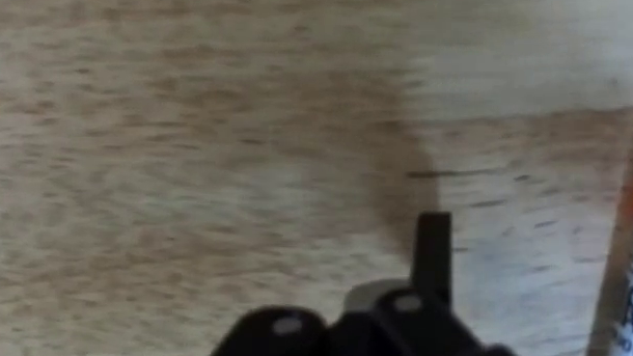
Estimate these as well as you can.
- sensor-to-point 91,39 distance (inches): 6.6
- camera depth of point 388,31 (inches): 6.3
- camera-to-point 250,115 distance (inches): 6.6
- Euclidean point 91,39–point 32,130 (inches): 0.9
